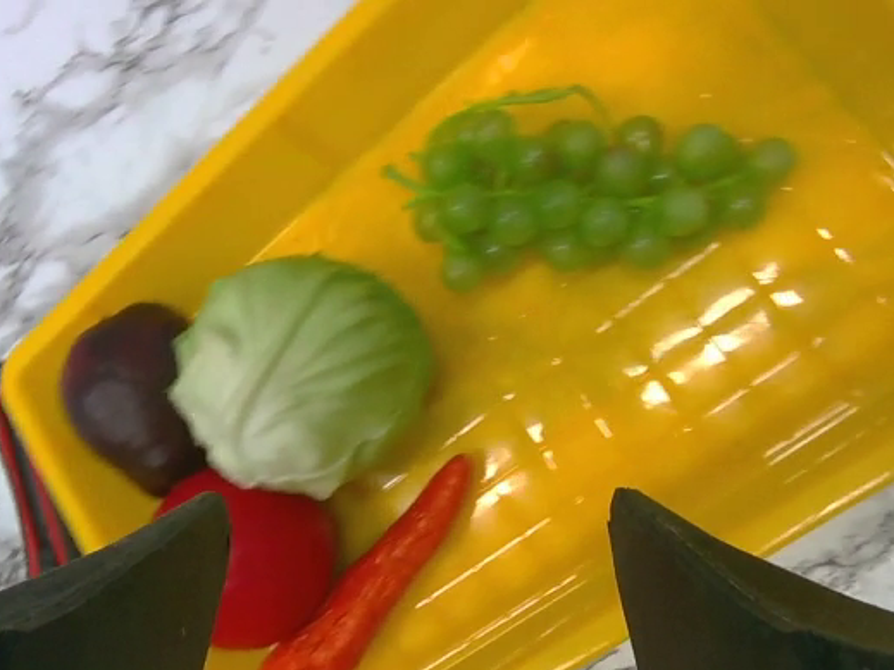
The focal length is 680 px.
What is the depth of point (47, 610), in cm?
8.4
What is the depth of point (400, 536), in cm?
28.9
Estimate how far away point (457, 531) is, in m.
0.30
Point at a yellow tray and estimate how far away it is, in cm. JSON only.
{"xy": [755, 383], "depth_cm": 26.6}
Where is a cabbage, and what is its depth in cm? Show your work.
Position in the image: (307, 366)
Opposite edges: (210, 463), (381, 281)
Apparent size = √((381 − 210)² + (463 − 281)²) = 250 px
True size ≈ 9.3 cm
Distance from the camera = focal length × true size / apparent size = 680 × 9.3 / 250 = 25.3 cm
